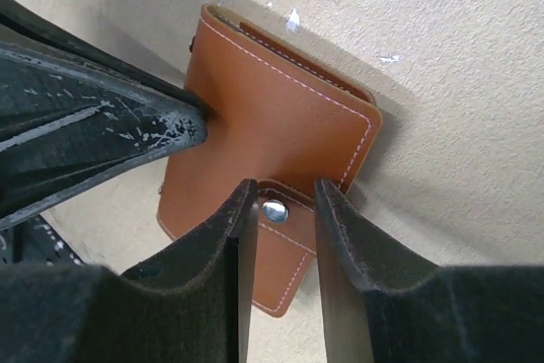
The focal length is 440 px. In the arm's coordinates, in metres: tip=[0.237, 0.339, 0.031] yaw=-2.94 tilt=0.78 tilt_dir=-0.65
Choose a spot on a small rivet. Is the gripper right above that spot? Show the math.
Small rivet: at (274, 208)
Where the gripper would land: (298, 178)
Error right in the picture ≈ -0.006 m
Error up in the picture ≈ -0.011 m
Picture right, in the arm's axes = (cos(yaw), sin(yaw)) = (cos(-2.94), sin(-2.94)) = (-0.980, -0.200)
Picture up, in the arm's axes = (-sin(yaw), cos(yaw)) = (0.200, -0.980)
Move = error right × picture right + error up × picture up = -0.006 × (-0.980, -0.200) + (-0.011) × (0.200, -0.980) = (0.004, 0.012) m
Goal = tip + move = (0.237, 0.339) + (0.004, 0.012) = (0.241, 0.351) m
Distance to move = √(0.004² + 0.012²) = 0.013 m
Lined up (within 0.02 m)? 0.013 < 0.02, so yes
